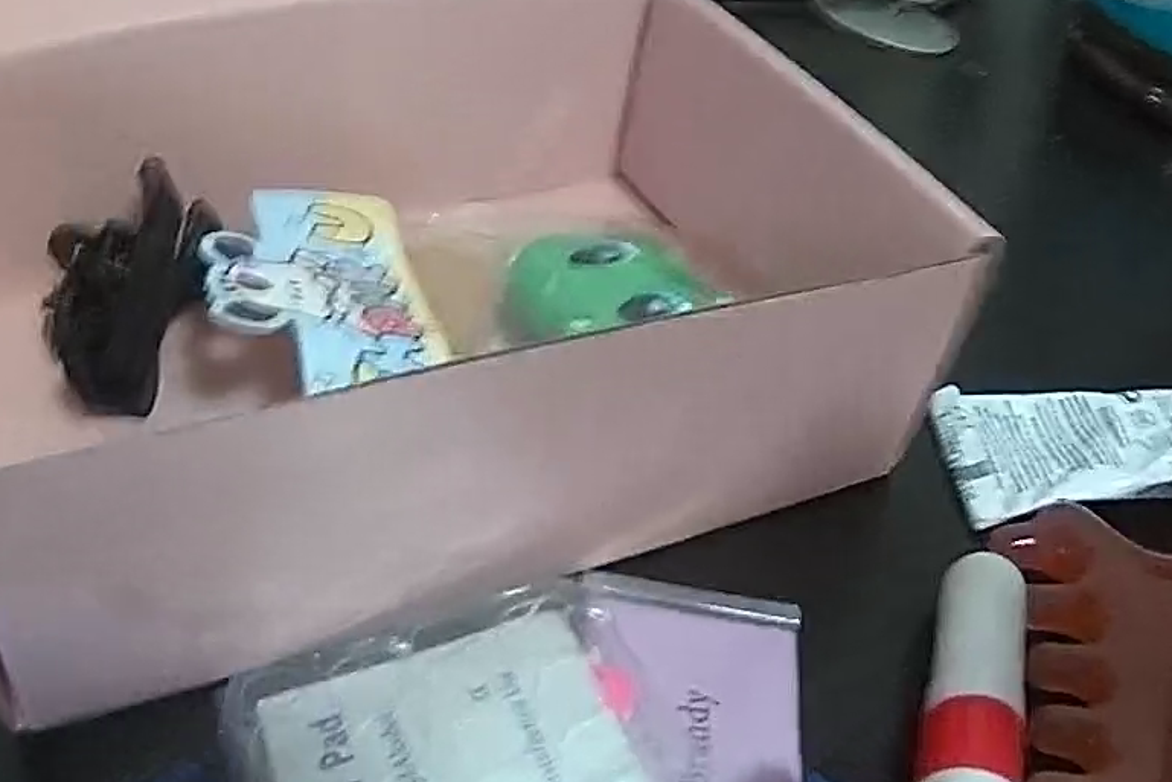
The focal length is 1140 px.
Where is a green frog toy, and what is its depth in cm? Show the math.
Position in the image: (605, 290)
Endpoints: (502, 297), (685, 262)
Size in pixels = sqrt((685 - 502)^2 + (297 - 262)^2) = 186 px
Actual size ≈ 3.8 cm
Distance from the camera = focal length * actual size / size in pixels = 1140 * 3.8 / 186 = 23.3 cm
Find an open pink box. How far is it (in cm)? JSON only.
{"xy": [468, 488], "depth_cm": 16.7}
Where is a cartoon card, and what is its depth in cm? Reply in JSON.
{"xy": [346, 290], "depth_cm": 21.3}
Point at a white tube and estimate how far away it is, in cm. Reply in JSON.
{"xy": [1108, 458], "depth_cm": 22.1}
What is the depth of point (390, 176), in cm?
25.1
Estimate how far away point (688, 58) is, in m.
0.25
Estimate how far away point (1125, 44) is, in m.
0.38
